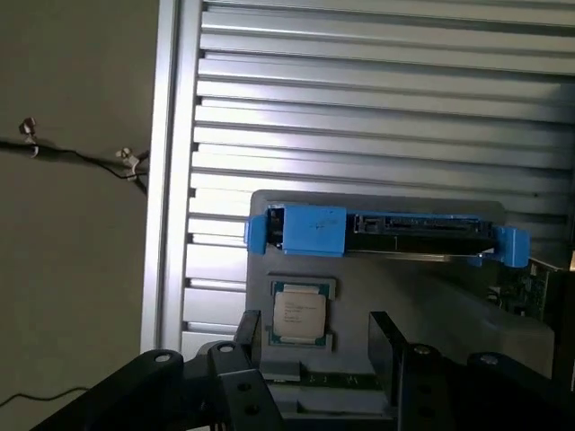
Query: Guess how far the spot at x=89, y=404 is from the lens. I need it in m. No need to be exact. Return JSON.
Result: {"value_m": 0.07}
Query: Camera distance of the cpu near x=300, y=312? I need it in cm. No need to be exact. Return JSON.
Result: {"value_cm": 29}
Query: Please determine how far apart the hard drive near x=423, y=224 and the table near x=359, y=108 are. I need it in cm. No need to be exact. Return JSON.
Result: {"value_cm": 18}
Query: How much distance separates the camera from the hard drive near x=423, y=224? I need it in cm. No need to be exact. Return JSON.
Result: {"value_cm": 15}
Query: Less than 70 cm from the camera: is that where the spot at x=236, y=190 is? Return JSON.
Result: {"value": true}
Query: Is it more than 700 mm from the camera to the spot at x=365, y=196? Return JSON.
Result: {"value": false}
